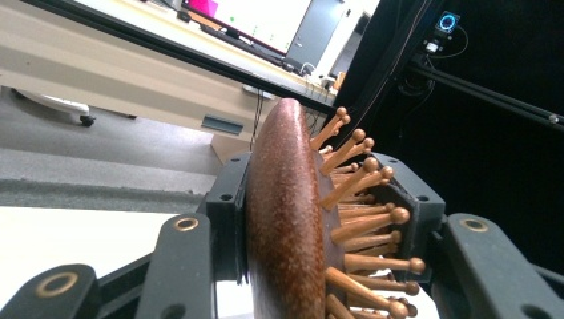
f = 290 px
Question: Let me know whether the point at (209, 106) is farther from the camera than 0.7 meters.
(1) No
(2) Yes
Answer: 2

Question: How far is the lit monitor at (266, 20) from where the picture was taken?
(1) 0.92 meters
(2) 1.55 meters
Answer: 2

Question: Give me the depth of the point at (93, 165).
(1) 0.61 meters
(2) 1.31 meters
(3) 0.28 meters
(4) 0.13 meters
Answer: 2

